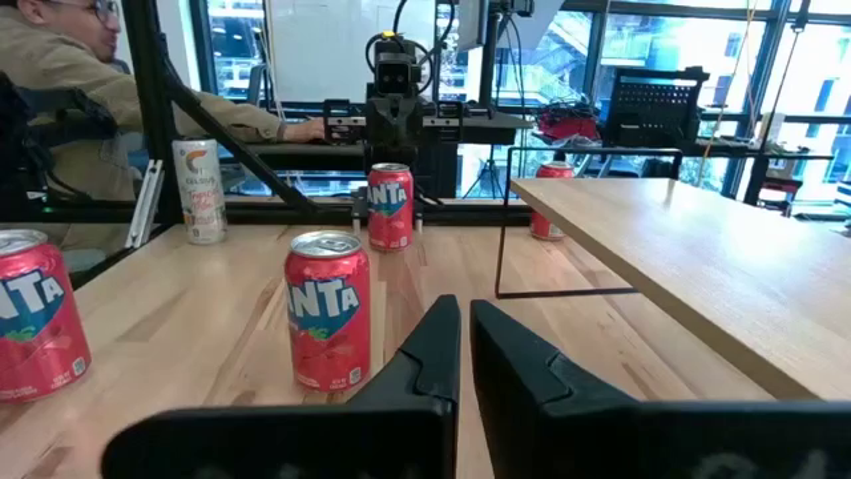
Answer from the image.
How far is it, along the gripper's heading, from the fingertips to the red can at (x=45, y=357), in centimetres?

17.6

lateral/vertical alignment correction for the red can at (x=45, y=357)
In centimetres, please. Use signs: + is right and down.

(-30.5, 14.2)

